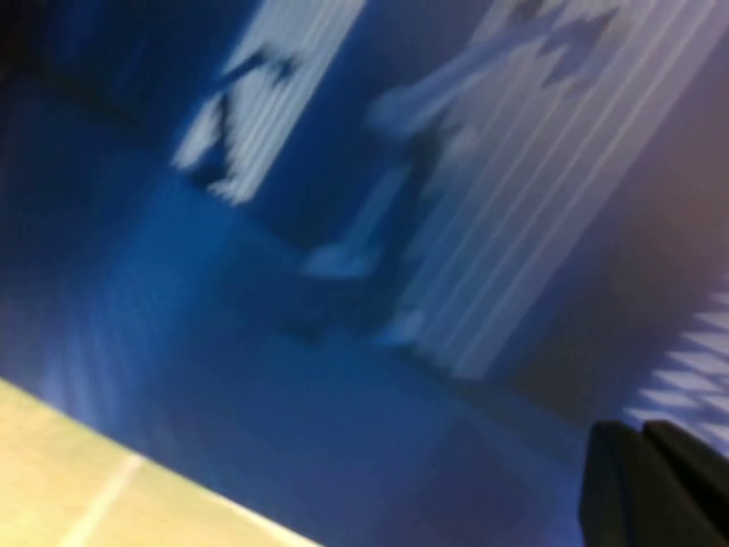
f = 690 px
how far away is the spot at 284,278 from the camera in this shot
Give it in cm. 16.5cm
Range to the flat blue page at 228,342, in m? 0.166m
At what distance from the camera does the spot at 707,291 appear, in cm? 17.6cm
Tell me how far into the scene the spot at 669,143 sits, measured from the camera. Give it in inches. 6.7in
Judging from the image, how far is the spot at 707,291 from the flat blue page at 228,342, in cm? 12.0cm
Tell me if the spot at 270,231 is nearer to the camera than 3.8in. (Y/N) N
